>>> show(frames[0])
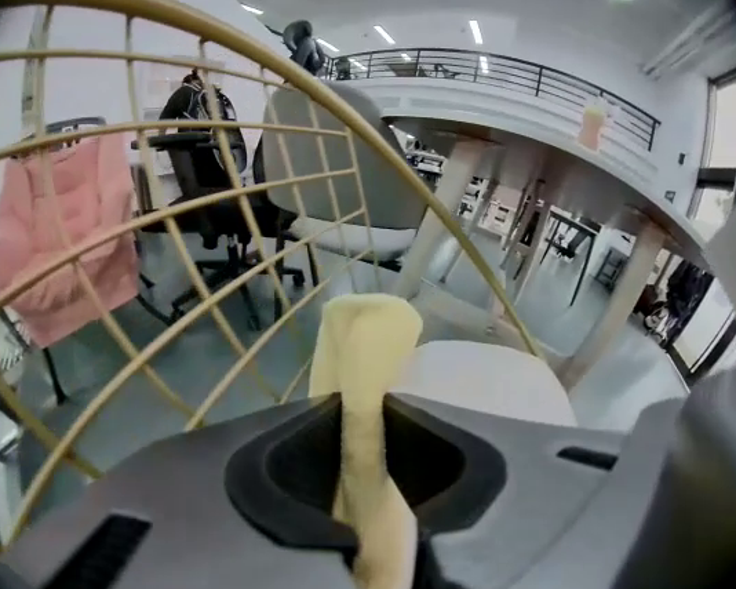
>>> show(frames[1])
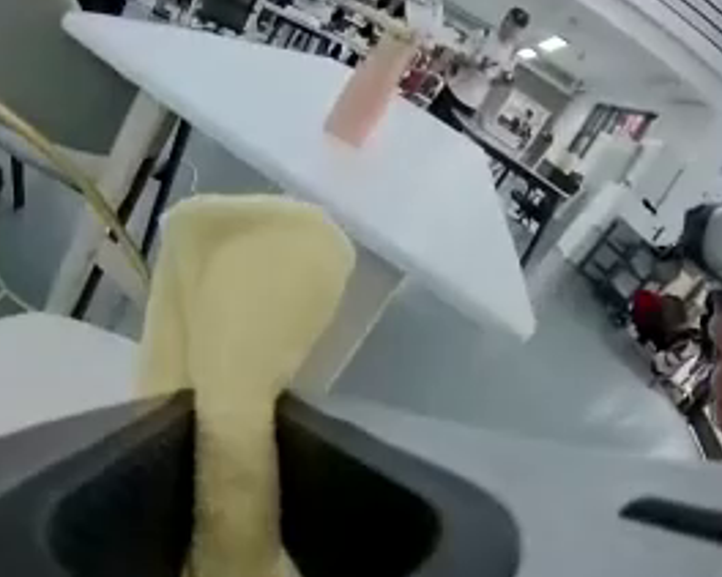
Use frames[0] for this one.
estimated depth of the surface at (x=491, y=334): 37 centimeters.
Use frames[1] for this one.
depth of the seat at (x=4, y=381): 30 centimeters.
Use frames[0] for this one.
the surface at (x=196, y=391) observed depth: 56 centimeters.
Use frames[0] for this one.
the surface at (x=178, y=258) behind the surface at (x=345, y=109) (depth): 95 centimeters.
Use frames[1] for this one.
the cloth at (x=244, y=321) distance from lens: 9 centimeters.
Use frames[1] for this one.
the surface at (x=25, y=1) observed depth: 30 centimeters.
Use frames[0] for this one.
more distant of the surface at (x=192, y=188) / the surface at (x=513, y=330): The surface at (x=192, y=188).
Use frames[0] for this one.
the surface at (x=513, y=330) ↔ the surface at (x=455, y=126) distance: 36 centimeters.
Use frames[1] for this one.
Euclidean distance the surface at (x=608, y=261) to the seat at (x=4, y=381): 531 centimeters.
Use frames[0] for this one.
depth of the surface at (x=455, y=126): 22 centimeters.
